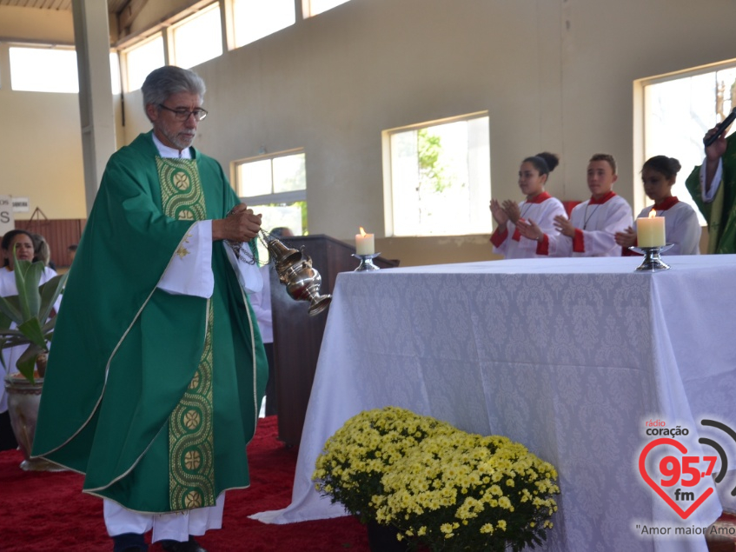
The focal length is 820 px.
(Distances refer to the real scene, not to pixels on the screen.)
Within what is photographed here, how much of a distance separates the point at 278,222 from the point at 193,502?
8664 mm

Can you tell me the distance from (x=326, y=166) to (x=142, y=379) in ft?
24.9

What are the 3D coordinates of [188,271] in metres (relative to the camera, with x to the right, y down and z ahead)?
(-0.54, -0.01, 2.46)

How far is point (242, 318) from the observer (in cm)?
274

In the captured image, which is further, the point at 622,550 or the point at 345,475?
the point at 345,475

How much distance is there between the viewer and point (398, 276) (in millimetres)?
2589

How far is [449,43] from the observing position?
810 centimetres

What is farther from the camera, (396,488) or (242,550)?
(242,550)

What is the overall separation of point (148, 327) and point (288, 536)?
827 millimetres

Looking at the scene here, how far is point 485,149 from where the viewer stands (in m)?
7.98

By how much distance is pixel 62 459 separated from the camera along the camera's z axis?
2698mm

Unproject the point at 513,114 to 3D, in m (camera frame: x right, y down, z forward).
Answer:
(1.32, -1.47, 7.50)

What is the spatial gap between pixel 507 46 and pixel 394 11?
1684mm

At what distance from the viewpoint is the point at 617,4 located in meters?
6.52

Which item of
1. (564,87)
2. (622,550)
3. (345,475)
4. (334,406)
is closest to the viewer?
(622,550)

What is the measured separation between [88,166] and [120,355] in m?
4.70

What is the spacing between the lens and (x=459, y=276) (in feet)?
7.79

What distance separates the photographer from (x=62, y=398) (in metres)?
2.67

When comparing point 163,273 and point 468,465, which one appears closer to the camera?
point 468,465

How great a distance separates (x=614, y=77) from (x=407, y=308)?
15.5ft

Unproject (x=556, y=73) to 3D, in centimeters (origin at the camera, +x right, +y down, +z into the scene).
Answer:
(161, -173, 707)

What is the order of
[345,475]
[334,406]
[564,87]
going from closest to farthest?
[345,475], [334,406], [564,87]

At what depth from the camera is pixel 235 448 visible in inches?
102
